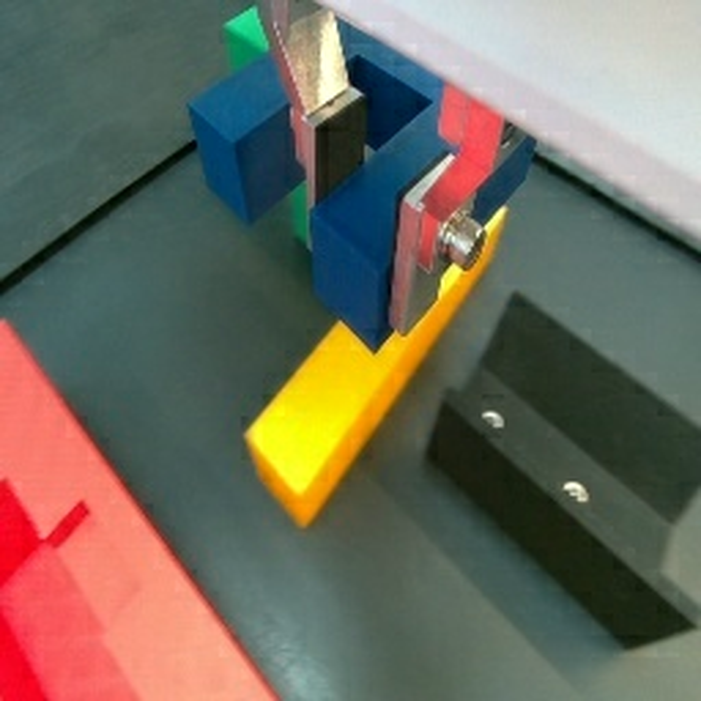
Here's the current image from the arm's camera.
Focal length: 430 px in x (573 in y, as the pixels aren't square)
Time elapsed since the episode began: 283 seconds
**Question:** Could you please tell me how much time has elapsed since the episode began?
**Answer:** 283 seconds have elapsed since the episode began.

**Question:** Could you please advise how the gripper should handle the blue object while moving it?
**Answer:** Keep a firm, steady grip on its arm and lift it clear of the neighbouring pieces before moving sideways.

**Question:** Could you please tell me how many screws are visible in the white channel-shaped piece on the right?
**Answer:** Two, but the piece is black.

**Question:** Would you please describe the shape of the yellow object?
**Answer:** A long rectangular bar.

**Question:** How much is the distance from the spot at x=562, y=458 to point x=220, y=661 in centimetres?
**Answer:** 19.3 cm

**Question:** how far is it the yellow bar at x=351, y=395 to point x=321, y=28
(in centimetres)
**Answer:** 13.1 cm

